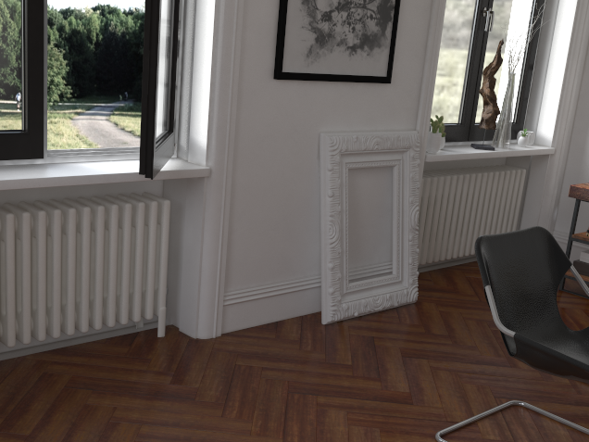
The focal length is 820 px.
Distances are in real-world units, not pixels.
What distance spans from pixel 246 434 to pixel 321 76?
200 cm

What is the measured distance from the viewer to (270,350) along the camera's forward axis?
418cm

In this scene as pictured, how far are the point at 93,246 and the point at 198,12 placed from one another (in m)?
1.22

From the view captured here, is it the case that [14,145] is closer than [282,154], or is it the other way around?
[14,145]

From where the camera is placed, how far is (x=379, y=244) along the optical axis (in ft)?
16.7

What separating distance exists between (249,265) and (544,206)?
2.96 m

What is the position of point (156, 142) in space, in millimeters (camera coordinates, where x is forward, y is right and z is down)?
(3675, -611, -348)

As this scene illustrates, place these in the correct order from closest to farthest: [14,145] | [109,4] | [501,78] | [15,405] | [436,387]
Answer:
1. [15,405]
2. [14,145]
3. [436,387]
4. [501,78]
5. [109,4]

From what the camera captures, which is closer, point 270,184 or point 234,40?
point 234,40

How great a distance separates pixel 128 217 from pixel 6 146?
2.12 ft

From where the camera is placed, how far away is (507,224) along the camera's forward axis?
634cm

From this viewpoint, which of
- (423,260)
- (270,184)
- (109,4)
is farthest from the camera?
(109,4)

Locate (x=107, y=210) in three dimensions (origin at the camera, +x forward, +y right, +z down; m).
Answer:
(3.89, -0.88, -0.05)

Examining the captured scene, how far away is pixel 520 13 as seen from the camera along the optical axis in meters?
6.06

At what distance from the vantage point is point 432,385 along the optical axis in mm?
3927

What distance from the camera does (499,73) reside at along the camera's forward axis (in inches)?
238

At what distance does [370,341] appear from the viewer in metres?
4.44

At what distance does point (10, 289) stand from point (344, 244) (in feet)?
6.18

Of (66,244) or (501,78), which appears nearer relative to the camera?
(66,244)

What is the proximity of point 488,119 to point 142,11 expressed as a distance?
340 centimetres

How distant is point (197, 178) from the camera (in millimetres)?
4096

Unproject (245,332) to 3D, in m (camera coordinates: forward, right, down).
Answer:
(4.40, -0.26, 0.60)

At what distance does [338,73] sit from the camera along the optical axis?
449 centimetres
